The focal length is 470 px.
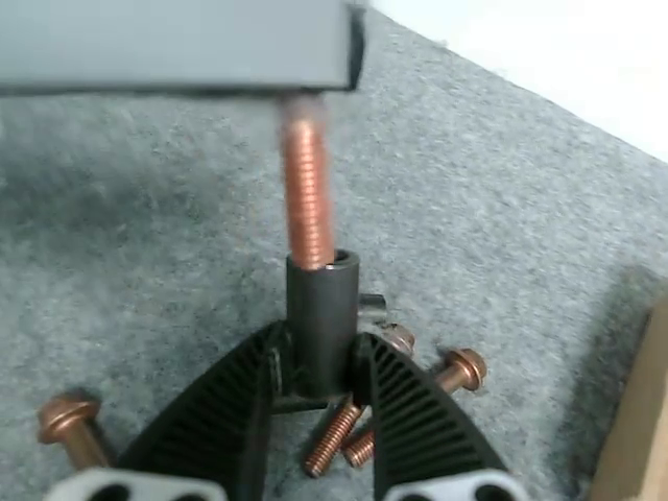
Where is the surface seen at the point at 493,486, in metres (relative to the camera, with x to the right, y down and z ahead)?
(0.023, 0.037, 0.074)

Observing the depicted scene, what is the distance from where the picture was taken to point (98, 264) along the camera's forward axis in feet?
0.739

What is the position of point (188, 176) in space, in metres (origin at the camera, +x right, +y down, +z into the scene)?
(-0.092, -0.043, 0.275)

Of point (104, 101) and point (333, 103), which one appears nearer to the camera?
point (104, 101)

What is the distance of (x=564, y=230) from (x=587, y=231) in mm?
17

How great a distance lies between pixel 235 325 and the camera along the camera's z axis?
8.57 inches

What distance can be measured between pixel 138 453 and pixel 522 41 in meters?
0.446

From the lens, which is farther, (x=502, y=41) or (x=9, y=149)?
(x=502, y=41)

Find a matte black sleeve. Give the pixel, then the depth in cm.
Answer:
(321, 307), 11.7 cm

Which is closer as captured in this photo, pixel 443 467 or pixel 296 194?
pixel 443 467

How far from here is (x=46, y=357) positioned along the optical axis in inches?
7.58

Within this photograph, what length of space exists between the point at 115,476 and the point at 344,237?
20.4 centimetres

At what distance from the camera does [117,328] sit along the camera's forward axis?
206 millimetres

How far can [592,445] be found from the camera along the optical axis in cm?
21.2

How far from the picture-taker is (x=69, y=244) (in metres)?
0.230

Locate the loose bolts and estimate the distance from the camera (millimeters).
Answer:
(459, 370), 212 millimeters

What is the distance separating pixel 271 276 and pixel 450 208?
0.128 meters

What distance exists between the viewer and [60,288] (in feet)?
0.701

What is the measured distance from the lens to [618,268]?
29.5 centimetres
